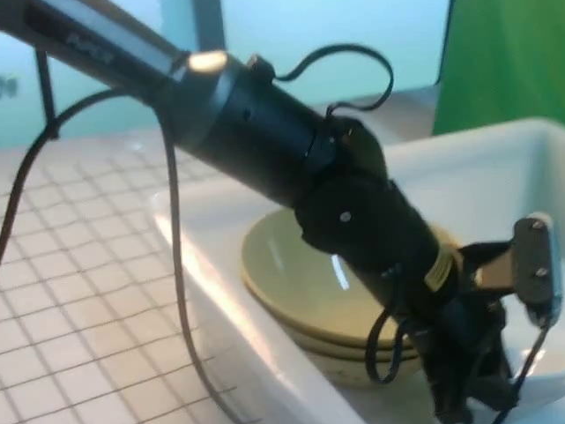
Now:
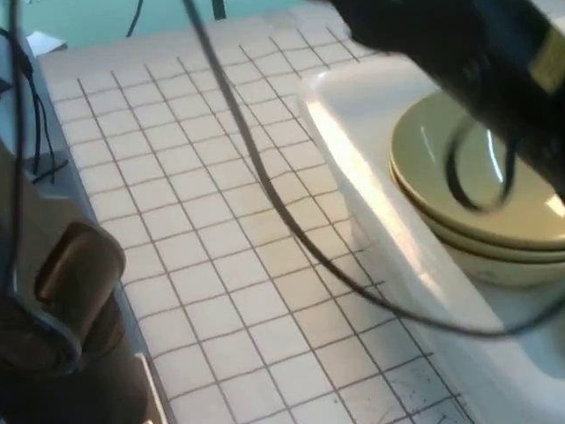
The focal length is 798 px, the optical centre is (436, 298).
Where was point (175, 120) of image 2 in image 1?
[9, 236]
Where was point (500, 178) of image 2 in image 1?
[347, 286]
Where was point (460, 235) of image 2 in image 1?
[310, 337]
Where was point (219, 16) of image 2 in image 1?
[53, 136]
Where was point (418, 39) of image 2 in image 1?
moved
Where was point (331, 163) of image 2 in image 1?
[182, 275]
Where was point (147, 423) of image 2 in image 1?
out of view
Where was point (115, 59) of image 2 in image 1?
out of view
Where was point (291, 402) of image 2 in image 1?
out of view
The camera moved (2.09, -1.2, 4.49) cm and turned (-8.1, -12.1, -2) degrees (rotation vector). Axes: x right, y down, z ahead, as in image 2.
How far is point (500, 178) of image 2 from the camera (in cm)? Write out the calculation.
In image 1: (347, 286)
Lens distortion: small
With the camera's turn undone = (347, 286) rotated by (8.1, 12.1, 2) degrees = (519, 172)
Shift in x = 519 - 500 = 19 px
Pixels from centre = 519 - 436 = 83 px
Depth = (focal length * move right - pixels from centre * move ahead) / shift = (798 * 2.09 - 83 * 4.49) / 19 = (1667.82 - 372.67) / 19 = 1295.15 / 19 = 68.2 cm
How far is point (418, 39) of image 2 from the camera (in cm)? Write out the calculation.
In image 1: it moved, so can't triangulate
Depth by eye: about 36.3 cm
